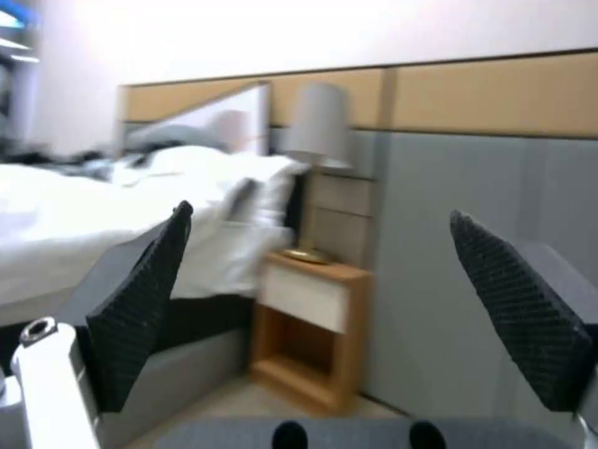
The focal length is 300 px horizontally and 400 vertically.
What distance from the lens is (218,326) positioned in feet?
3.795

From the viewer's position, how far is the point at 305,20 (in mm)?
1584

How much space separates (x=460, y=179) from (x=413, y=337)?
20.13 inches

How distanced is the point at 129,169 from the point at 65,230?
562 millimetres

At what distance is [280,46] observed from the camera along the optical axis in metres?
1.658

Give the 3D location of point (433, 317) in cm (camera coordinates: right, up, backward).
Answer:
(53.4, -27.2, -122.0)

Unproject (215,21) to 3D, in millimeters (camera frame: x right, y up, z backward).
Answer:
(-528, 959, -1885)

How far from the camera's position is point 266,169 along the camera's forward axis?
4.647 feet

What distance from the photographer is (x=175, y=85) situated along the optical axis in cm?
200.4

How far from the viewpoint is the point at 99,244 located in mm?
712

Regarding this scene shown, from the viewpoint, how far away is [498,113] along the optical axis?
111.8 cm

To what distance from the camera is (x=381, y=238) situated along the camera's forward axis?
1320 mm

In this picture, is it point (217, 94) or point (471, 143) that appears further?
point (217, 94)

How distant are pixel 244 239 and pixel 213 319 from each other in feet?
0.821

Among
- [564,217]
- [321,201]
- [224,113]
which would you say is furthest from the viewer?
[224,113]

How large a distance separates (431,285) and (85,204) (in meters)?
1.181

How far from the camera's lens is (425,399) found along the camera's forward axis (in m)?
1.236

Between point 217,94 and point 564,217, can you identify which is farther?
point 217,94

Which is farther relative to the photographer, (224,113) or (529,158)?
(224,113)

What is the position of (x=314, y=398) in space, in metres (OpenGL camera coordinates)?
(0.057, -0.494, -1.167)

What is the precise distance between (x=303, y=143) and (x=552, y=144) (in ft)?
2.877

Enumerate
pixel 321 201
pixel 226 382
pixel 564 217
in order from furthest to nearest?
pixel 321 201, pixel 226 382, pixel 564 217

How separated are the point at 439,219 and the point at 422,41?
1.947 ft
